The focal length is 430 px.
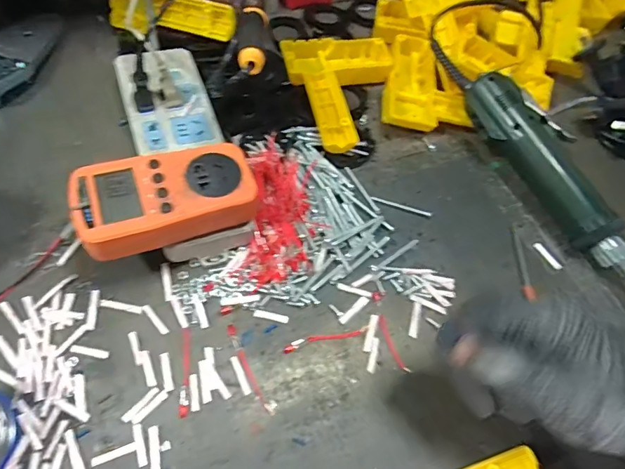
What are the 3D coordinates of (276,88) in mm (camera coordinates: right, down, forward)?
(-38, -152, 450)

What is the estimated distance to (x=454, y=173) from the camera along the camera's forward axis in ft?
1.44

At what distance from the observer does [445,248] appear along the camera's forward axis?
0.40 m

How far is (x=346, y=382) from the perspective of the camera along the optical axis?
0.33m

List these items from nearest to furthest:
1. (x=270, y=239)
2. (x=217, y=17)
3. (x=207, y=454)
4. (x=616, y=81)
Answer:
1. (x=207, y=454)
2. (x=270, y=239)
3. (x=217, y=17)
4. (x=616, y=81)

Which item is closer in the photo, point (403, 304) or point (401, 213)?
point (403, 304)

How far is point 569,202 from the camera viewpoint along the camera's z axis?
1.336 feet

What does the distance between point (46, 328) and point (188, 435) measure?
0.14 meters

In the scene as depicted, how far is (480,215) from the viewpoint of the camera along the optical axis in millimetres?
420

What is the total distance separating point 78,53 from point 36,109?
88 millimetres

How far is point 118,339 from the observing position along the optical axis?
1.057ft

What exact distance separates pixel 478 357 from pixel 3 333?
332mm

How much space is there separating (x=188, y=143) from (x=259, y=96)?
103mm

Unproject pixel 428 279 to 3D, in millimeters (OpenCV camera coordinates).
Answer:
(98, 39, 380)

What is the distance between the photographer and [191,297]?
0.34 meters

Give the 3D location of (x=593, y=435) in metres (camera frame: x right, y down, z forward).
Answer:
(0.142, 0.102, 0.231)

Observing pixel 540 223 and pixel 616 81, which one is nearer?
pixel 540 223

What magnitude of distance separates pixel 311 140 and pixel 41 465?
34.2cm

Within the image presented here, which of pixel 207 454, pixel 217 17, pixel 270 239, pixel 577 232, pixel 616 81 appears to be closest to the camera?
pixel 207 454

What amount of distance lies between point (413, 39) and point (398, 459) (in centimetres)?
42.6

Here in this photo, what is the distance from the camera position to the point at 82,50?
470mm

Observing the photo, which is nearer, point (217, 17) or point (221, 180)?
point (221, 180)

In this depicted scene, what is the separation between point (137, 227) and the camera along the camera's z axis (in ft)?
0.96
